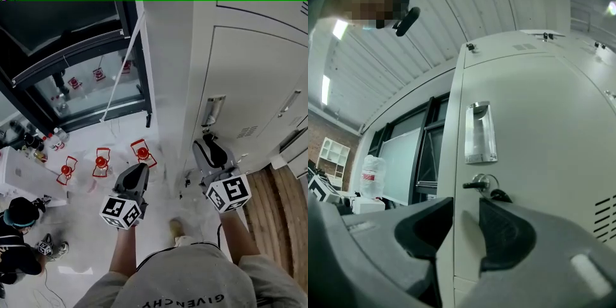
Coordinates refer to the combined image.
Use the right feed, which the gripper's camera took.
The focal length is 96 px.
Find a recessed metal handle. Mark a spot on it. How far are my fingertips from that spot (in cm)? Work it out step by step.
Where the fingertips would meet: at (460, 195), depth ~ 10.7 cm
Recessed metal handle: at (478, 134), depth ~ 13.8 cm
Ahead = object depth - fingertip depth = 13.8 - 10.7 = 3.1 cm
Right of the fingertips ~ 2.5 cm
Down from the fingertips ~ -7.7 cm
Distance = sqrt(ahead**2 + right**2 + down**2) = sqrt(3.1**2 + 2.5**2 + (-7.7)**2) = 8.7 cm
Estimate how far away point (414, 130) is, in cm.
159.9
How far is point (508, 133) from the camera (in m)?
0.118
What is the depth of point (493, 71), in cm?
18.4
